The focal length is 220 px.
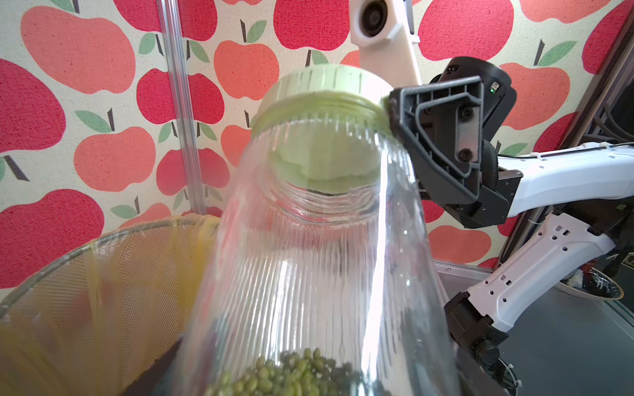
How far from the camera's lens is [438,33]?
49.1 cm

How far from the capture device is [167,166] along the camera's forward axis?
662 millimetres

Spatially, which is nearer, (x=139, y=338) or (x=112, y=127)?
(x=139, y=338)

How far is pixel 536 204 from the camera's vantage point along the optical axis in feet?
0.780

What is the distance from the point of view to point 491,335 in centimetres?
36.4

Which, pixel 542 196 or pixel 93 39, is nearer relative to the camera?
pixel 542 196

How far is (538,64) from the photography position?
0.486 m

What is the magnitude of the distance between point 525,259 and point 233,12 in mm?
774

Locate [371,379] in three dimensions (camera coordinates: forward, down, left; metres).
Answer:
(0.055, 0.043, -0.015)

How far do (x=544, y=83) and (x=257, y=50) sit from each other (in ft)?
2.236

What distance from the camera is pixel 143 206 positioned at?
59.8 centimetres

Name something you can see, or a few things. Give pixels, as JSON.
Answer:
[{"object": "clear ribbed round-shouldered jar", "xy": [309, 257]}, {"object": "dull olive-green mung beans", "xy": [291, 373]}]

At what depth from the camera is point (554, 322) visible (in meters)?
0.555

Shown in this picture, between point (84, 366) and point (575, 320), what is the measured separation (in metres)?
0.991

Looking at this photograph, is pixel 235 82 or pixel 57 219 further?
pixel 235 82

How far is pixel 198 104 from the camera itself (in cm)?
66.7

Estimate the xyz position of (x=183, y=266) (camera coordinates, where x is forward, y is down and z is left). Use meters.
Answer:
(0.341, 0.104, 0.199)

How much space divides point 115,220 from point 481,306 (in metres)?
0.782
